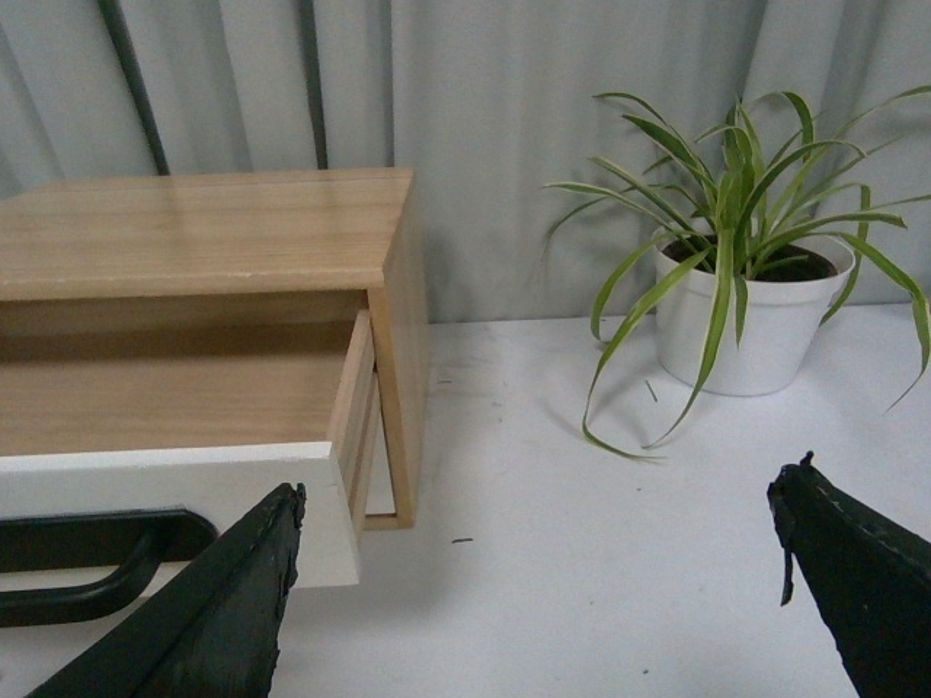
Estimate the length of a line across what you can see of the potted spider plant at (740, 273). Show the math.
Actual size ~ 29.1 cm
Opposite edges: (737, 101), (743, 395)
Size in the image = sqrt((743 - 737)**2 + (395 - 101)**2) = 294 px
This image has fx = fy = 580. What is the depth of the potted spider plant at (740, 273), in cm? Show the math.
Depth = focal length * actual size / size in the image = 580 * 29.1 / 294 = 57.4 cm
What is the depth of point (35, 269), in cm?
34.7
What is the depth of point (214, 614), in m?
0.078
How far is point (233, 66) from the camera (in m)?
0.544
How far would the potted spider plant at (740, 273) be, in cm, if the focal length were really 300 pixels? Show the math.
Depth = focal length * actual size / size in the image = 300 * 29.1 / 294 = 29.7 cm
